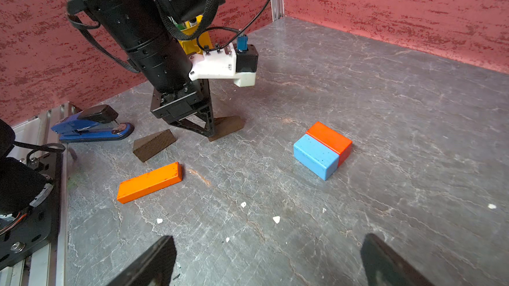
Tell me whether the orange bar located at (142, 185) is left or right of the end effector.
Looks like left.
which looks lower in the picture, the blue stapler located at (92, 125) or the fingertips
In the picture, the fingertips appear lower than the blue stapler located at (92, 125).
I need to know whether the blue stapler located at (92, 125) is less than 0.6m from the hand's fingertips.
yes
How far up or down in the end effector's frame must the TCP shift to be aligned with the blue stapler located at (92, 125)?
Go 0.059m down.
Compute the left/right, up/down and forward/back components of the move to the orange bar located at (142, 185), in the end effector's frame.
It's 0.184m left, 0.100m down and 0.165m forward.
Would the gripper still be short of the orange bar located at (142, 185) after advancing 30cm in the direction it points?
no
